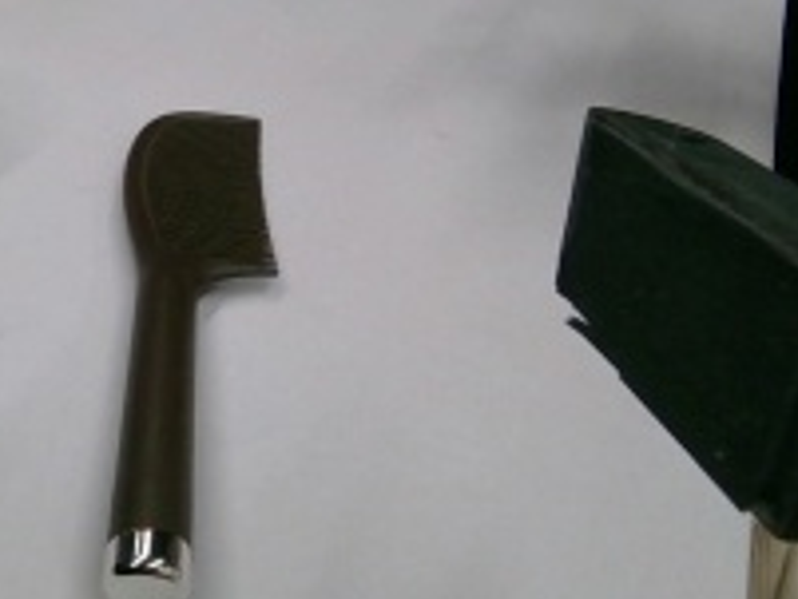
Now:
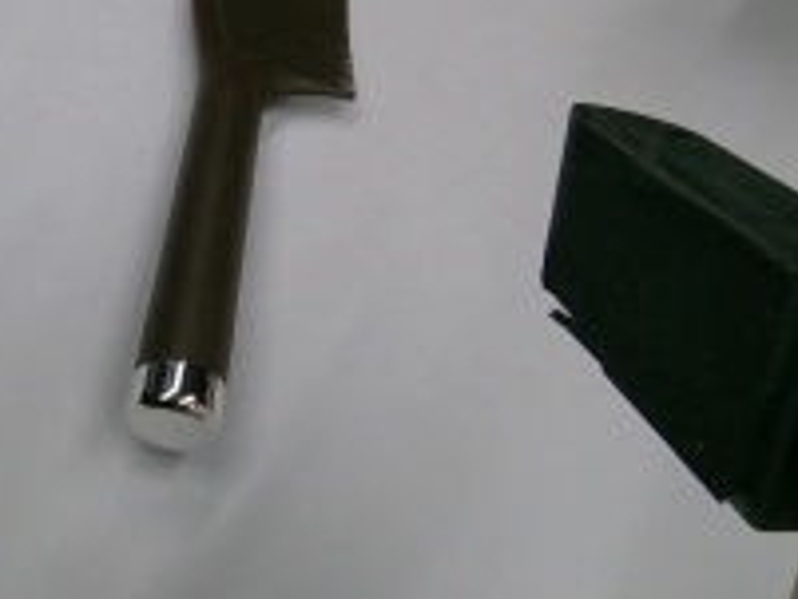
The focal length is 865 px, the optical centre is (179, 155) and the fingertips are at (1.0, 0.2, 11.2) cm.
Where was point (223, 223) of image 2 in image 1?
[172, 398]
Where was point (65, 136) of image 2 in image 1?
[24, 347]
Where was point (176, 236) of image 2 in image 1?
[131, 418]
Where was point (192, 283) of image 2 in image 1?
[150, 457]
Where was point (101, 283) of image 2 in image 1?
[67, 475]
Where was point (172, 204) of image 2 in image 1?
[125, 391]
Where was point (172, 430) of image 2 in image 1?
[148, 597]
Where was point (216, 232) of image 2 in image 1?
[166, 407]
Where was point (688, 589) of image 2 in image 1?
out of view
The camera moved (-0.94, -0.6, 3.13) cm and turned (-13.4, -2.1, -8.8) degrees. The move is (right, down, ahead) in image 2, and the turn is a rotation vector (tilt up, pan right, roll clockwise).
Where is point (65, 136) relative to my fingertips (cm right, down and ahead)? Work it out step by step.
In image 1: (24, 347)
Lens distortion: small
Corrected for the turn = (24, 347) rotated by (13.4, 2.1, 8.8) degrees = (48, 119)
Parallax in x = 48 - 65 = -17 px
Pixels from centre = 48 - 179 = -131 px
Depth = (focal length * move right - pixels from centre * move ahead) / parallax = (865 * (-0.94) - (-131) * 3.13) / (-17) = (-813.1 - (-410.03)) / (-17) = -403.07 / (-17) = 23.7 cm
Right of the camera = (x - centre x) * depth / focal length = (65 - 179) * 23.7 / 865 = -3.1 cm
Down from the camera = (y - centre y) * depth / focal length = (136 - 155) * 23.7 / 865 = -0.5 cm
Offset = (right, down, depth) - fingertips = (-3.1, -0.5, 23.7) - (1.0, 0.2, 11.2) = (-4.1, -0.7, 12.5) cm
Between the fingers? no
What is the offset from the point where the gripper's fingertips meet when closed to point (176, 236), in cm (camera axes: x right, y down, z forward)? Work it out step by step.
In image 1: (131, 418)
Lens distortion: small
Corrected for the turn = (131, 418) rotated by (13.4, 2.1, 8.8) degrees = (141, 201)
Parallax in x = 141 - 176 = -35 px
Pixels from centre = 141 - 179 = -38 px
Depth = (focal length * move right - pixels from centre * move ahead) / parallax = (865 * (-0.94) - (-38) * 3.13) / (-35) = (-813.1 - (-118.94)) / (-35) = -694.16 / (-35) = 19.8 cm
Right of the camera = (x - centre x) * depth / focal length = (176 - 179) * 19.8 / 865 = -0.1 cm
Down from the camera = (y - centre y) * depth / focal length = (236 - 155) * 19.8 / 865 = 1.9 cm
Offset = (right, down, depth) - fingertips = (-0.1, 1.9, 19.8) - (1.0, 0.2, 11.2) = (-1.1, 1.7, 8.6) cm
Between the fingers? no
